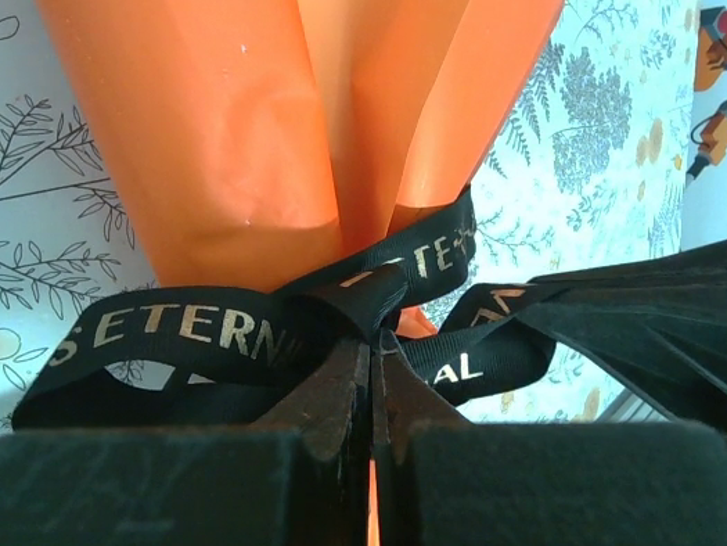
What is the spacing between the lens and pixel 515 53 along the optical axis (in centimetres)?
16.1

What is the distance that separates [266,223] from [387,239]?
0.037 m

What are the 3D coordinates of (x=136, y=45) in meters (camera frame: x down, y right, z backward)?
(-0.043, -0.042, -0.100)

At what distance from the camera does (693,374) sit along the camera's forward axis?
172mm

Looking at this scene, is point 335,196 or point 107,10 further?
point 335,196

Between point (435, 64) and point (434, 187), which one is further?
point (434, 187)

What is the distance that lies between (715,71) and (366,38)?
680 mm

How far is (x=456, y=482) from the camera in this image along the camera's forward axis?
3.1 centimetres

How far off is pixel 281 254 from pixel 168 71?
1.94 inches

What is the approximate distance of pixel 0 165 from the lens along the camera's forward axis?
145mm

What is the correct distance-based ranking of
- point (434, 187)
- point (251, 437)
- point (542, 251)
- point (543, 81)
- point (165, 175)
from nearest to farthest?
1. point (251, 437)
2. point (165, 175)
3. point (434, 187)
4. point (543, 81)
5. point (542, 251)

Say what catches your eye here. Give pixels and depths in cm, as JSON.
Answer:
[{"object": "ribbon", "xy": [193, 329], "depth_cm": 12.0}]

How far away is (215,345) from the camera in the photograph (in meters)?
0.121

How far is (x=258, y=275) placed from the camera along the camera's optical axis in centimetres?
13.4

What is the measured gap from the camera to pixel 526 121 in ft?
1.126

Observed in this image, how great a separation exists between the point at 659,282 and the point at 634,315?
0.012m

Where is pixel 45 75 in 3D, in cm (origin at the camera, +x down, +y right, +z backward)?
(-5.5, -8.9, -14.9)

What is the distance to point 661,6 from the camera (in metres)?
0.491
